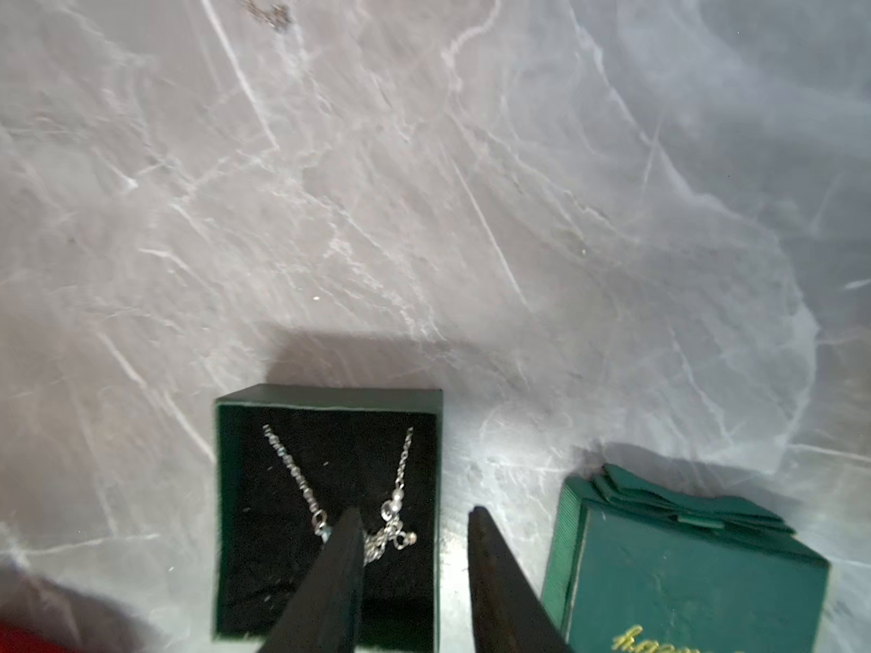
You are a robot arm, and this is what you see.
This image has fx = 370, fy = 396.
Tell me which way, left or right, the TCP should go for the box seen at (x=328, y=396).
To bring the tool in line with the box, nudge it left.
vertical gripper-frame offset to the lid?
Seen from the wrist camera, the lid sits off the gripper axis vertically, at 4.8 cm down.
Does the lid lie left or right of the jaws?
To bring the tool in line with the lid, nudge it right.
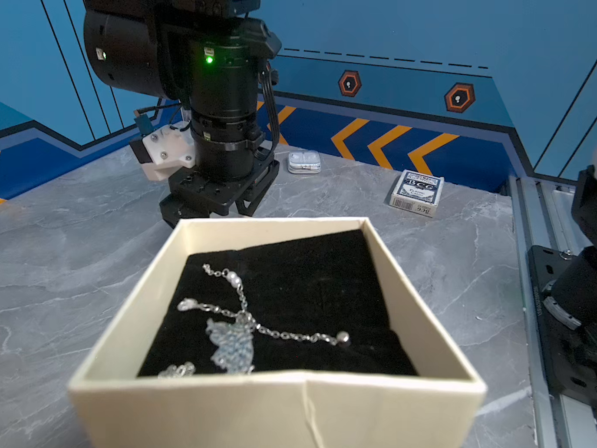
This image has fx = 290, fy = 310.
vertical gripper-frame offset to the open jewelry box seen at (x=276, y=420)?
Seen from the wrist camera, the open jewelry box sits off the gripper axis vertically, at 3.3 cm up.
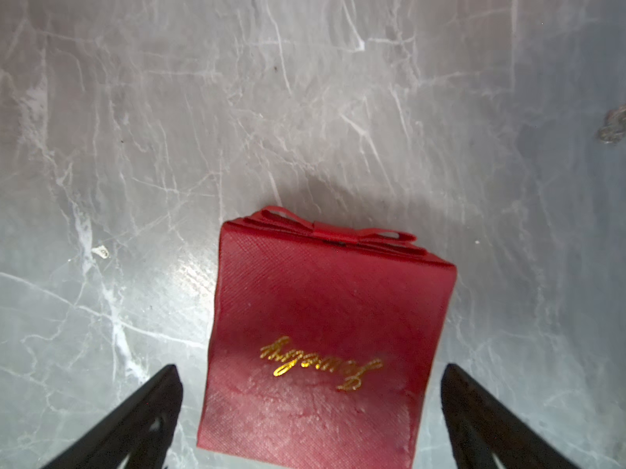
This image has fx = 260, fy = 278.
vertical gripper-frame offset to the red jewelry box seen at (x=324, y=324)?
Seen from the wrist camera, the red jewelry box sits off the gripper axis vertically, at 1.6 cm up.
